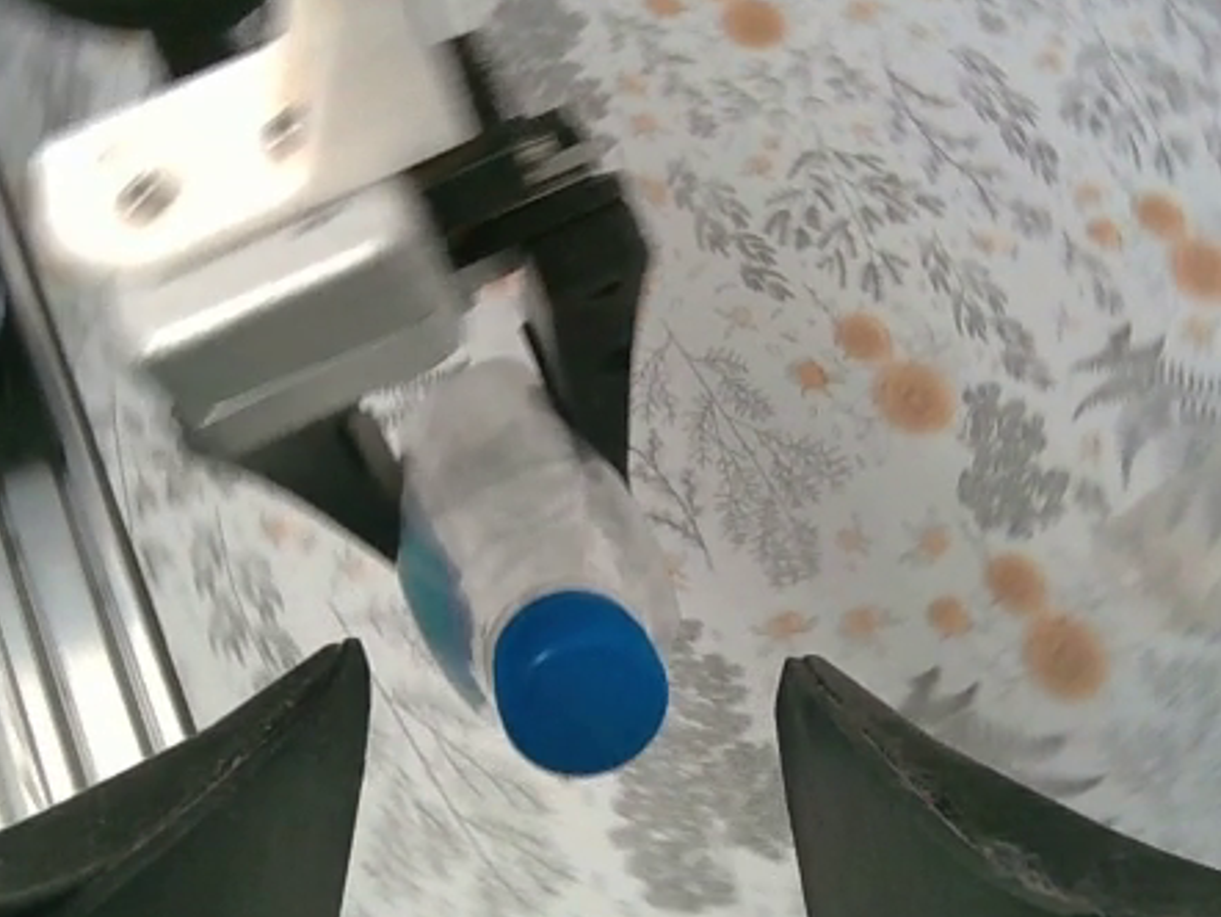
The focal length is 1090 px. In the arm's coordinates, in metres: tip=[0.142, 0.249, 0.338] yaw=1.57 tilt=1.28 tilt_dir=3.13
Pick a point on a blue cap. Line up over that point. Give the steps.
Blue cap: pixel (584, 697)
Where the gripper would land: (562, 744)
Offset right in the image ~ 0.003 m
Offset up in the image ~ 0.007 m
Image right, in the arm's axes = (cos(yaw), sin(yaw)) = (cos(1.57), sin(1.57)) = (0.001, 1.000)
Image up, in the arm's axes = (-sin(yaw), cos(yaw)) = (-1.000, 0.001)
Move = offset right * image right + offset up * image up = 0.003 * (0.001, 1.000) + 0.007 * (-1.000, 0.001) = (-0.007, 0.003) m
Goal = tip + move = (0.142, 0.249) + (-0.007, 0.003) = (0.135, 0.252) m
Length of the move = sqrt((-0.007)**2 + 0.003**2) = 0.008 m
Lined up to begin with (within 0.02 m)? 0.008 < 0.02, so yes
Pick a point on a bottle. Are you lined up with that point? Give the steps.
Bottle: pixel (529, 564)
Where the gripper would land: (562, 744)
Offset right in the image ~ -0.007 m
Offset up in the image ~ 0.038 m
Image right, in the arm's axes = (cos(yaw), sin(yaw)) = (cos(1.57), sin(1.57)) = (0.001, 1.000)
Image up, in the arm's axes = (-sin(yaw), cos(yaw)) = (-1.000, 0.001)
Move = offset right * image right + offset up * image up = -0.007 * (0.001, 1.000) + 0.038 * (-1.000, 0.001) = (-0.038, -0.007) m
Goal = tip + move = (0.142, 0.249) + (-0.038, -0.007) = (0.104, 0.242) m
Length of the move = sqrt((-0.038)**2 + (-0.007)**2) = 0.039 m
Lined up (within 0.02 m)? 0.039 >= 0.02, so no
